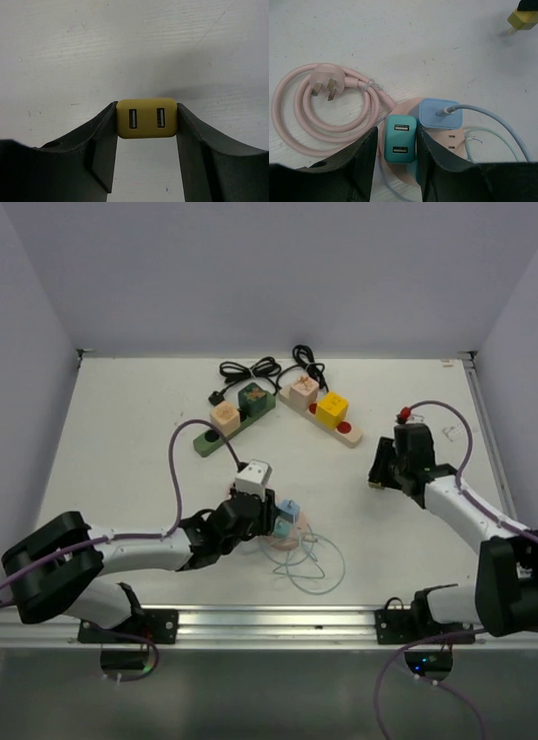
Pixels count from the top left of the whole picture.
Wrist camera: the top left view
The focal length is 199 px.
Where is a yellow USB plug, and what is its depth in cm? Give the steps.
Location: (146, 118)
Edges: (146, 98), (147, 137)
Size in the image = √((147 − 146)² + (137 − 98)²) = 39 px
Actual size ≈ 2.5 cm
Distance from the camera = focal length × actual size ÷ size in the image = 199 × 2.5 ÷ 39 = 12.8 cm
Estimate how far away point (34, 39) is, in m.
0.219
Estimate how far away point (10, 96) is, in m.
0.238
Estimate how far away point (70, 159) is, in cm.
5.7
